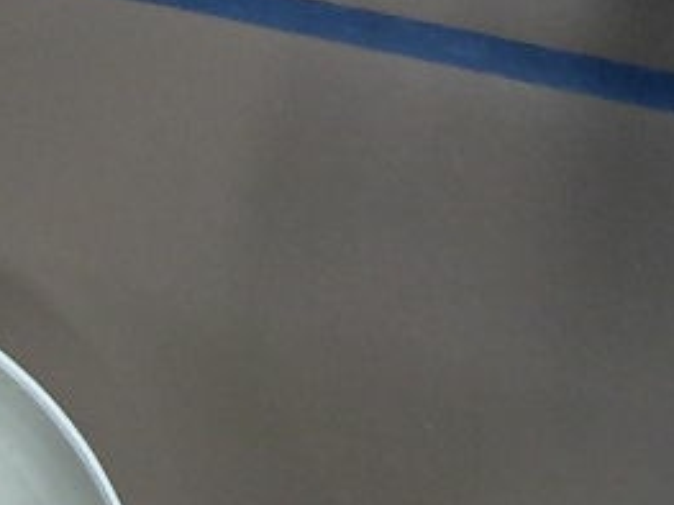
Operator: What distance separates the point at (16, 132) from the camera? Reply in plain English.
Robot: 327 mm or so.
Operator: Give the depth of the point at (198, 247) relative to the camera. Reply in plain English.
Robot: Somewhere near 318 mm.
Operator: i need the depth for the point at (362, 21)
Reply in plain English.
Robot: Roughly 314 mm.
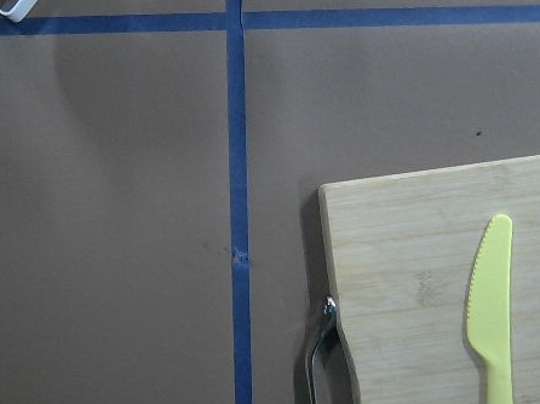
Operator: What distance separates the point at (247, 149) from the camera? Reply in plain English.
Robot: 313 mm or so.
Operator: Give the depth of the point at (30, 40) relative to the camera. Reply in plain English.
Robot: Somewhere near 301 mm.
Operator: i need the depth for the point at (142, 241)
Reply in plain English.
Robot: Roughly 307 mm.
